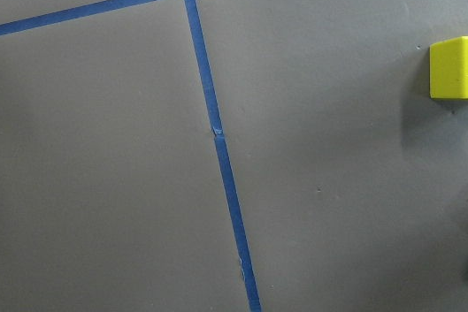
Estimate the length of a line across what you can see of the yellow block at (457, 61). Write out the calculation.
Physical size ≈ 4.7 cm
Opposite edges: (457, 38), (457, 98)
Size in the image = 98 − 38 = 60 px
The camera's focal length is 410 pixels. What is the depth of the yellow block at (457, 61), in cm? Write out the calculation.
Distance from the camera = focal length × physical size ÷ size in the image = 410 × 4.7 ÷ 60 = 32.1 cm
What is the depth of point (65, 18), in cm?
37.1
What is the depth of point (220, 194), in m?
0.37
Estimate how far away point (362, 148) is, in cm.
36.3
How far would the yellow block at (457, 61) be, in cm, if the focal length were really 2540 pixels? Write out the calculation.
Distance from the camera = focal length × physical size ÷ size in the image = 2540 × 4.7 ÷ 60 = 199.0 cm
